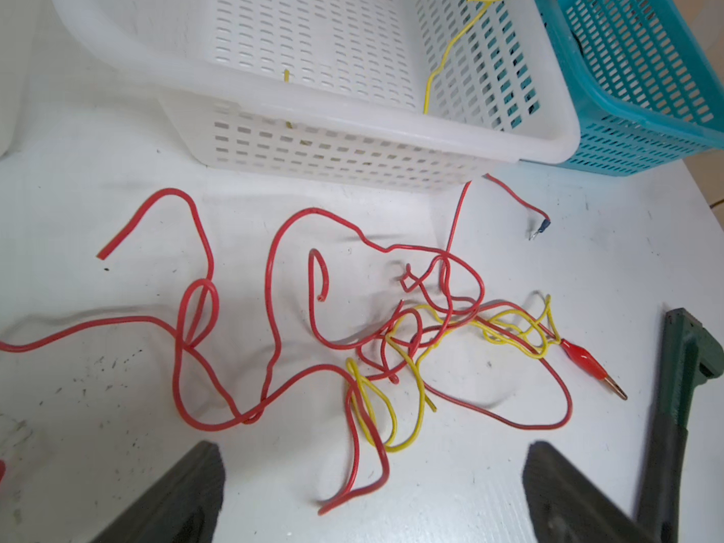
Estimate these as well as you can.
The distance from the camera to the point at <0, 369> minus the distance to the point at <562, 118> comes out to -5 centimetres.
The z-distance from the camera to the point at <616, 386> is 28 centimetres.
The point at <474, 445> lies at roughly 23 centimetres from the camera.
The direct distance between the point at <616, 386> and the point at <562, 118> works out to 22 centimetres.
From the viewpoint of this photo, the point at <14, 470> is 15 centimetres away.
